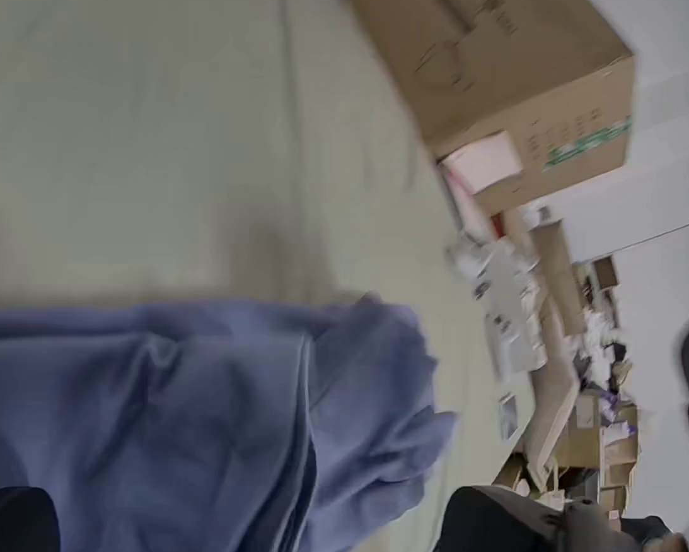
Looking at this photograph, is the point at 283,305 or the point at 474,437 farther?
the point at 474,437

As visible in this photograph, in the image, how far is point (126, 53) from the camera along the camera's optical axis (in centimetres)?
17.0

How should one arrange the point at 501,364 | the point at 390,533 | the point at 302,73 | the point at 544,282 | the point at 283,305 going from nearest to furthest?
the point at 283,305 < the point at 390,533 < the point at 302,73 < the point at 501,364 < the point at 544,282

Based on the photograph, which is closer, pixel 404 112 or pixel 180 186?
pixel 180 186

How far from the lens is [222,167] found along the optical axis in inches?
8.10

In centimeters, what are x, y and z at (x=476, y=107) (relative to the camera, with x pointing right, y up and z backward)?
(27.2, 32.9, -64.6)

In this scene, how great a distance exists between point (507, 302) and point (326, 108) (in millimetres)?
553

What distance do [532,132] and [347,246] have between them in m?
0.633

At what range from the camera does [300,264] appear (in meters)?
0.237

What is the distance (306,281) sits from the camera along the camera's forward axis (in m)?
0.237

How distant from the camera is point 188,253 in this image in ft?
0.546

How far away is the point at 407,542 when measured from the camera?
271 mm

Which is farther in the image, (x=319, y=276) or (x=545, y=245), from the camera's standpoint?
(x=545, y=245)

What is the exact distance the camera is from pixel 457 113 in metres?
0.668

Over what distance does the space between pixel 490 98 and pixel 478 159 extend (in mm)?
155

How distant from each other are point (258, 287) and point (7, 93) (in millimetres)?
173

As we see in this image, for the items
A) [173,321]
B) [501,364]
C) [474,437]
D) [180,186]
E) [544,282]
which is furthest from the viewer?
[544,282]

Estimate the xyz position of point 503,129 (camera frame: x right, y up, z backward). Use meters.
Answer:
(0.333, 0.295, -0.664)

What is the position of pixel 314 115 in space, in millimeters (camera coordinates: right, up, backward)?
(-22, 157, -332)

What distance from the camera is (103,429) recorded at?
0.352ft

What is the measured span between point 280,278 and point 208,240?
0.176ft

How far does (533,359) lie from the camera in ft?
2.272

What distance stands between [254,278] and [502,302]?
0.648 m
